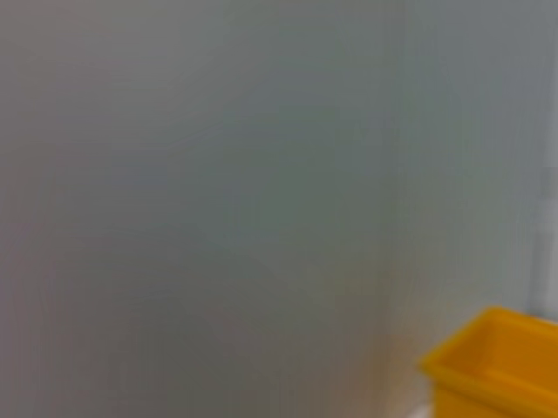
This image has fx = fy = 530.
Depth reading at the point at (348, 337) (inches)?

16.3

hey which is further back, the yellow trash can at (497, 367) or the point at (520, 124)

point at (520, 124)

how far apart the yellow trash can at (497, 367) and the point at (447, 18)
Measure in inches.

12.0

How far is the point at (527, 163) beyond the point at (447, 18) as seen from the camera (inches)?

7.5

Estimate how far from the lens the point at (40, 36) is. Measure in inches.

8.3

